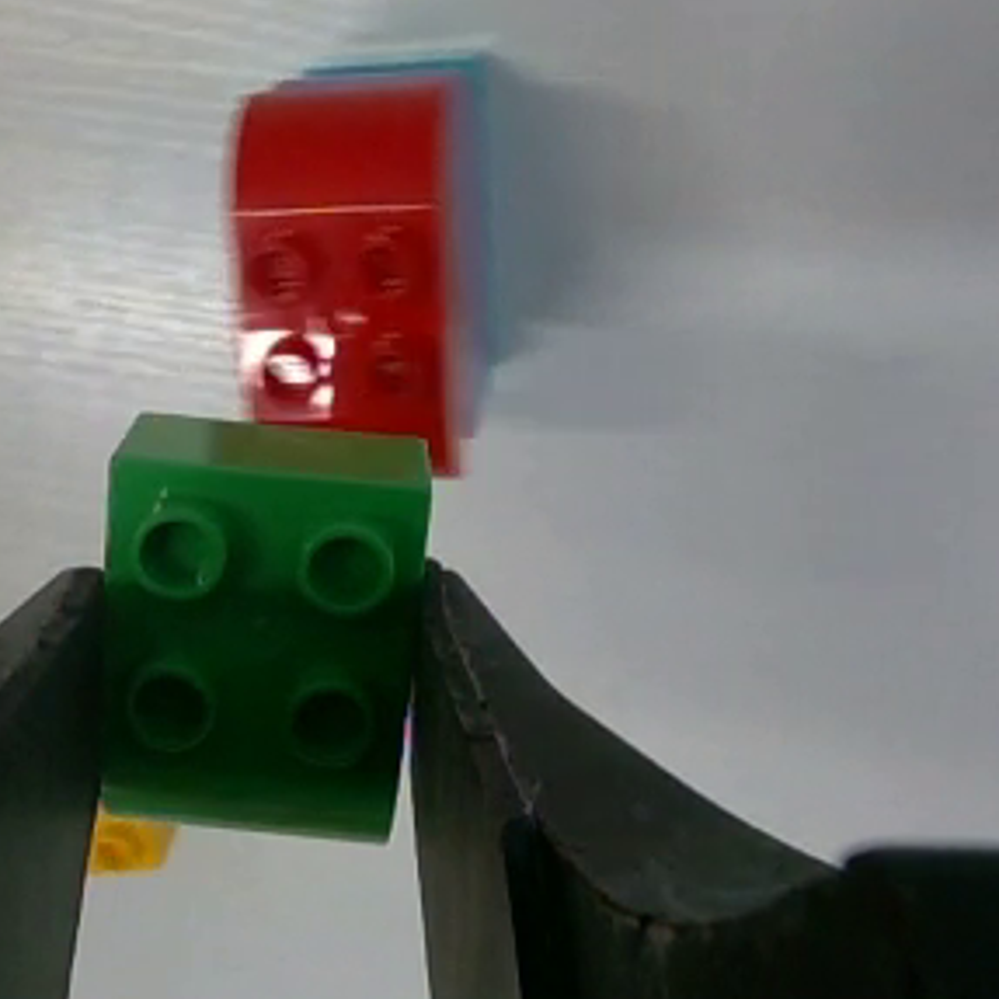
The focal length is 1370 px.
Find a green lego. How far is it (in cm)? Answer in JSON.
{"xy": [266, 624], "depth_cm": 13.9}
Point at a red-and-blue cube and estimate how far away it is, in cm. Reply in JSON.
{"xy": [367, 266], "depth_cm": 19.9}
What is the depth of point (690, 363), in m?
0.272
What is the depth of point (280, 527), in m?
0.138
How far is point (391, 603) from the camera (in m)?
0.138
